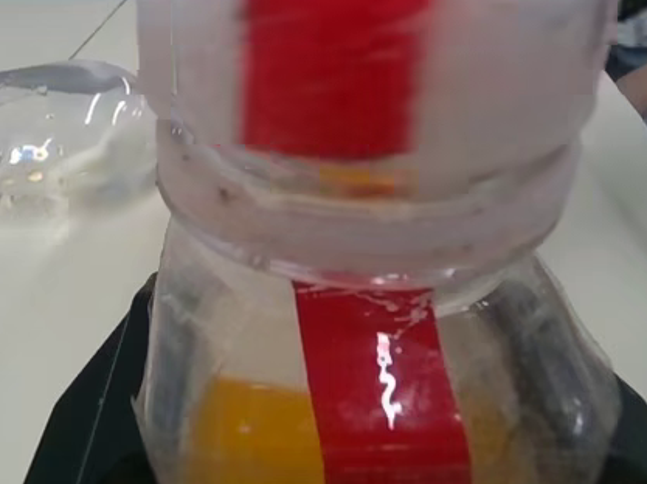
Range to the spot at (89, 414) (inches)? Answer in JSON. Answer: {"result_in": 2.5}
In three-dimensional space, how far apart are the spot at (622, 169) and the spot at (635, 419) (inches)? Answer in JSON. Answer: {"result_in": 12.6}
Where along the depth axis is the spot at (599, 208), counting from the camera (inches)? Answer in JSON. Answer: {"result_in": 12.8}
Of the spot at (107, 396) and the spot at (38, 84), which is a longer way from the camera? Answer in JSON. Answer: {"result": "spot at (38, 84)"}
